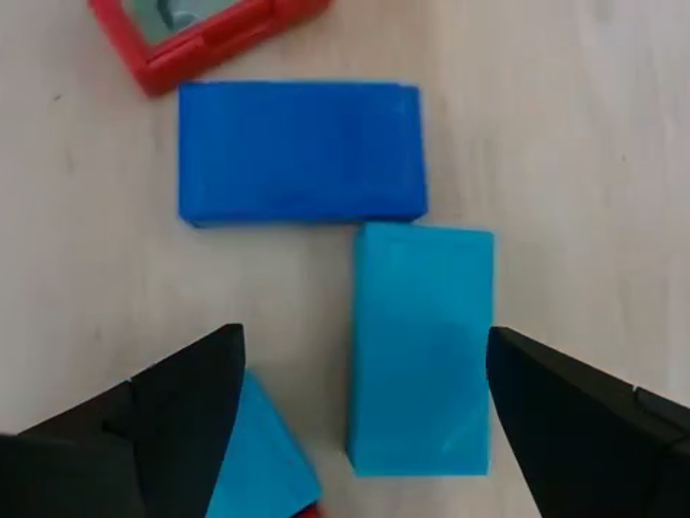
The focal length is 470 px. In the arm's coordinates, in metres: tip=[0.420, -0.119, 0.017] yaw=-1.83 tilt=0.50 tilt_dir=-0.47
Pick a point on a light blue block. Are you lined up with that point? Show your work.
Light blue block: at (420, 346)
Where the gripper would land: (358, 344)
Gap right in the picture ≈ 0.016 m
Gap up in the picture ≈ 0.000 m
Picture right, in the arm's axes = (cos(yaw), sin(yaw)) = (cos(-1.83), sin(-1.83)) = (-0.256, -0.967)
Picture up, in the arm's axes = (-sin(yaw), cos(yaw)) = (0.967, -0.256)
Move = gap right × picture right + gap up × picture up = 0.016 × (-0.256, -0.967) + 0.000 × (0.967, -0.256) = (-0.004, -0.015) m
Goal = tip + move = (0.420, -0.119) + (-0.004, -0.015) = (0.416, -0.134) m
Length of the move = √((-0.004)² + (-0.015)²) = 0.016 m
Lined up (within 0.02 m)? 0.016 < 0.02, so yes
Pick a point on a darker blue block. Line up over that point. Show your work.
Darker blue block: at (299, 150)
Where the gripper would land: (358, 344)
Gap right in the picture ≈ -0.015 m
Gap up in the picture ≈ 0.049 m
Picture right, in the arm's axes = (cos(yaw), sin(yaw)) = (cos(-1.83), sin(-1.83)) = (-0.256, -0.967)
Picture up, in the arm's axes = (-sin(yaw), cos(yaw)) = (0.967, -0.256)
Move = gap right × picture right + gap up × picture up = -0.015 × (-0.256, -0.967) + 0.049 × (0.967, -0.256) = (0.051, 0.002) m
Goal = tip + move = (0.420, -0.119) + (0.051, 0.002) = (0.471, -0.117) m
Length of the move = √(0.051² + 0.002²) = 0.051 m
Lined up already (within 0.02 m)? 0.051 ≥ 0.02, so no
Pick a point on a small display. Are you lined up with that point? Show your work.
Small display: at (203, 36)
Where the gripper would land: (358, 344)
Gap right in the picture ≈ -0.040 m
Gap up in the picture ≈ 0.078 m
Picture right, in the arm's axes = (cos(yaw), sin(yaw)) = (cos(-1.83), sin(-1.83)) = (-0.256, -0.967)
Picture up, in the arm's axes = (-sin(yaw), cos(yaw)) = (0.967, -0.256)
Move = gap right × picture right + gap up × picture up = -0.040 × (-0.256, -0.967) + 0.078 × (0.967, -0.256) = (0.086, 0.019) m
Goal = tip + move = (0.420, -0.119) + (0.086, 0.019) = (0.506, -0.100) m
Length of the move = √(0.086² + 0.019²) = 0.088 m
Lined up (within 0.02 m)? 0.088 ≥ 0.02, so no
